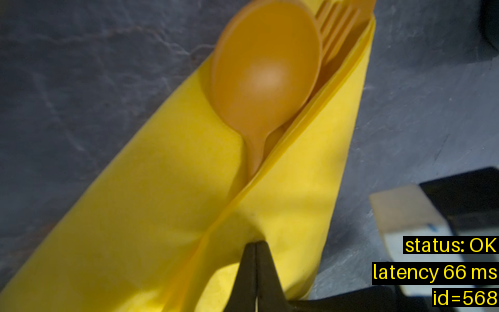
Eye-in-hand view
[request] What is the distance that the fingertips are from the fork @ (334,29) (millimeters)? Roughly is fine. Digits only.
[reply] 107
